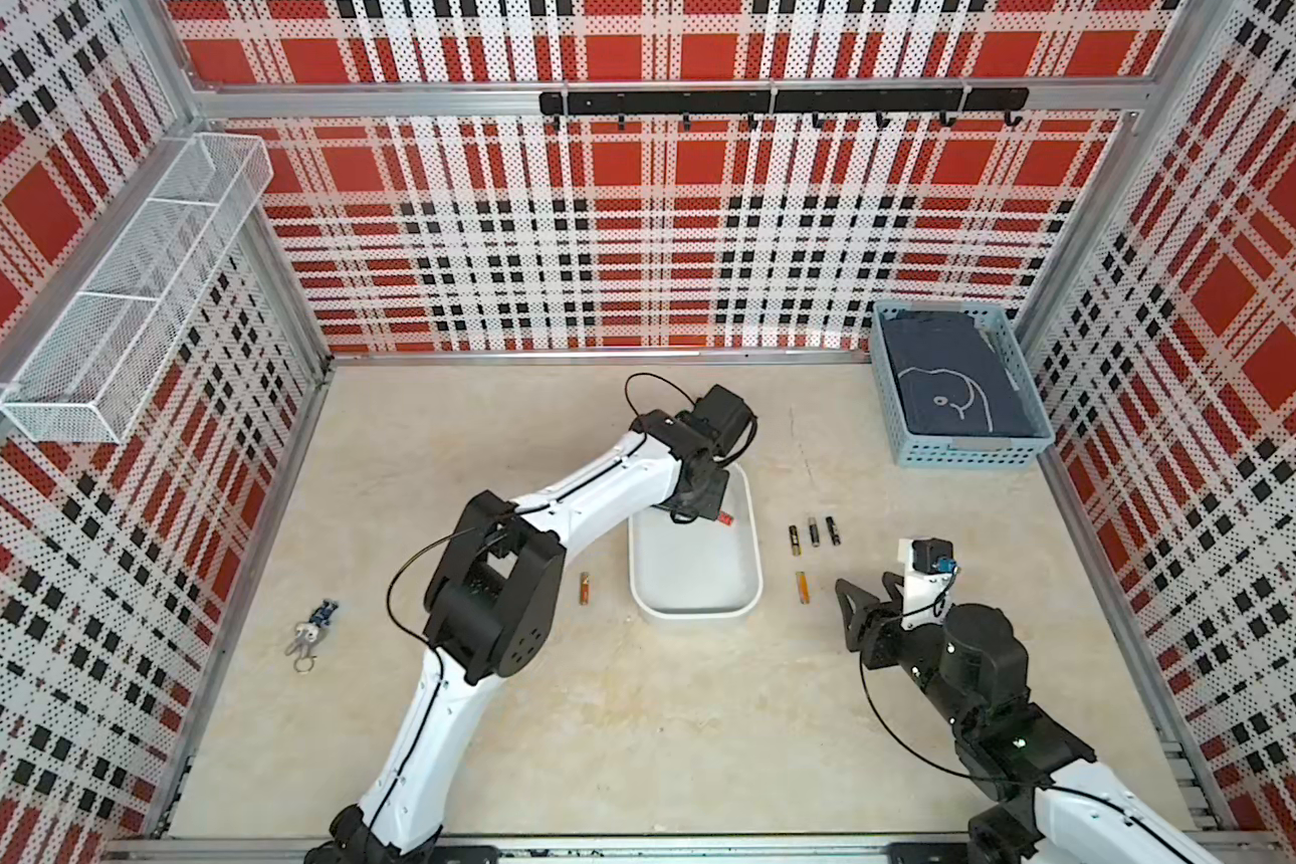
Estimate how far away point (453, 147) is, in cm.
98.8
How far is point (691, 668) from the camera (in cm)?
90.1
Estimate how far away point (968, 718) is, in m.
0.662
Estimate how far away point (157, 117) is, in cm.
87.9
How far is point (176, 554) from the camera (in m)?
0.901
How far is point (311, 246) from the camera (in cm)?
111.4
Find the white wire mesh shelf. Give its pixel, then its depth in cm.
(87, 382), 69.3 cm
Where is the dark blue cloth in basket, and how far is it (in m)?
(950, 379), 1.085 m
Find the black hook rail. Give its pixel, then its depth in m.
(1013, 100), 0.903 m
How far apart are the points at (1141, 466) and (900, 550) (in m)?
0.464
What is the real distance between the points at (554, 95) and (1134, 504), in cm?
92.9
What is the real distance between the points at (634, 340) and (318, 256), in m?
0.519
